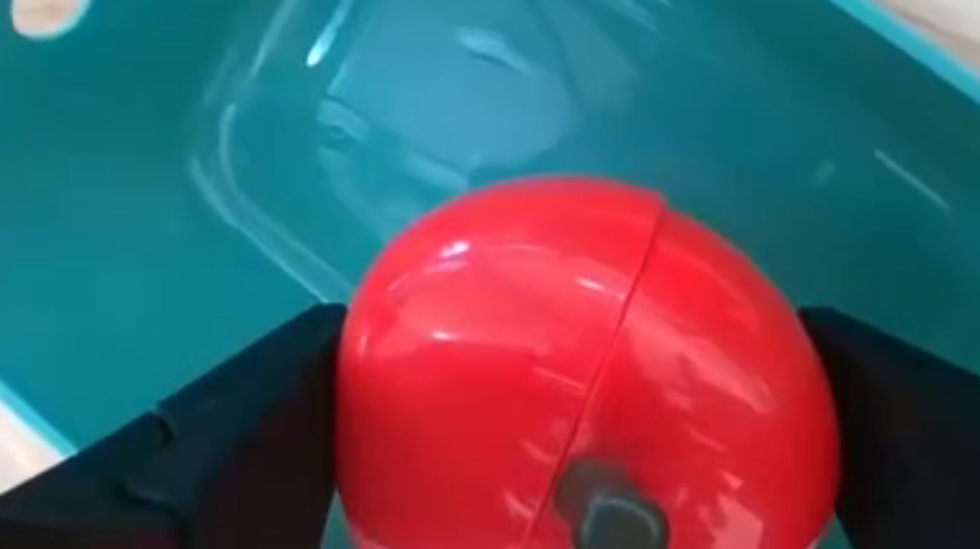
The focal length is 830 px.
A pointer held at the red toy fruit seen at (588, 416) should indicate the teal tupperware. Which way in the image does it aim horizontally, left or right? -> Left.
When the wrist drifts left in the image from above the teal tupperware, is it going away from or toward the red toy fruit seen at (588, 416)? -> Away from.
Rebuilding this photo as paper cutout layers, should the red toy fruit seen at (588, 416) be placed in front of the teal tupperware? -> Yes.
